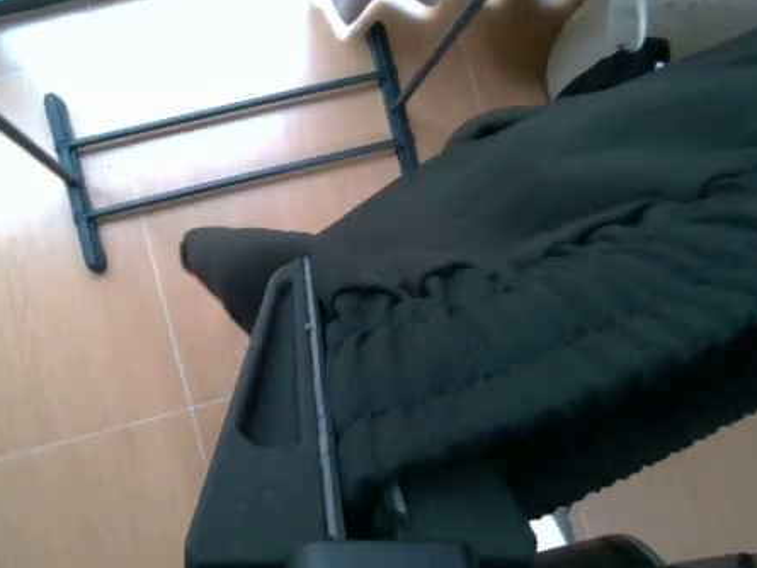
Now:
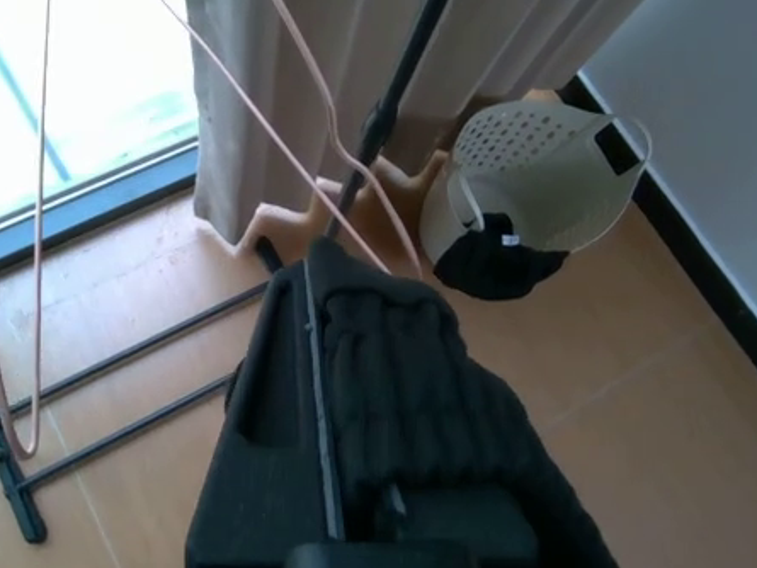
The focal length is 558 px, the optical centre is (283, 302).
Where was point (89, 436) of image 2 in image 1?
[161, 185]
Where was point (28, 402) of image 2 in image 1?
[109, 136]
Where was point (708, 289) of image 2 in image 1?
out of view
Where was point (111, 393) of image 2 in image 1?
[190, 149]
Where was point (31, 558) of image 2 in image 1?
[89, 284]
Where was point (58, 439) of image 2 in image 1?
[131, 180]
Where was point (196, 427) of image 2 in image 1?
[268, 203]
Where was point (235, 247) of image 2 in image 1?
[347, 28]
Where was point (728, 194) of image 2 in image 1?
out of view
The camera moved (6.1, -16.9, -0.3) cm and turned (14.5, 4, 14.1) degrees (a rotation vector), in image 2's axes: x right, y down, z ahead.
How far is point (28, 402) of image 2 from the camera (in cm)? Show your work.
Match in image 1: (109, 136)
Lens distortion: small
With the camera's turn undone = (109, 136) rotated by (-14.5, -4, -14.1) degrees = (54, 329)
Disparity in y = 329 - 402 = -73 px
Pixels from centre = 329 - 302 = 27 px
Depth = (focal length * move down - pixels from centre * move ahead) / disparity = (558 * (-16.9) - 27 * (-0.3)) / (-73) = (-9430.2 - (-8.1)) / (-73) = -9422.1 / (-73) = 129.1 cm
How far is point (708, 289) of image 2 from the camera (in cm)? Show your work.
Match in image 1: out of view, so can't triangulate
Depth ≈ 150.7 cm
